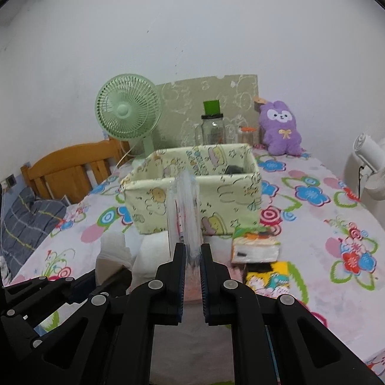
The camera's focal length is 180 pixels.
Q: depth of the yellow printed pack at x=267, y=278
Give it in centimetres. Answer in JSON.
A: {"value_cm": 15.9}
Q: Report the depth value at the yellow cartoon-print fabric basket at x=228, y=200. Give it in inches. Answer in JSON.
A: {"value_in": 9.0}
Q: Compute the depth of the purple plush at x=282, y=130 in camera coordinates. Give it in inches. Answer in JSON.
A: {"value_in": 20.1}
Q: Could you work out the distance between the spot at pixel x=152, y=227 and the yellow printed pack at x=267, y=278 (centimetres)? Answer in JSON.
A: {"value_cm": 18.1}
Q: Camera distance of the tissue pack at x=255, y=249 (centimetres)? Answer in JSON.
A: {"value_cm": 17.6}
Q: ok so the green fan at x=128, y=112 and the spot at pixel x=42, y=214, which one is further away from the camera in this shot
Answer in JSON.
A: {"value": "spot at pixel x=42, y=214"}
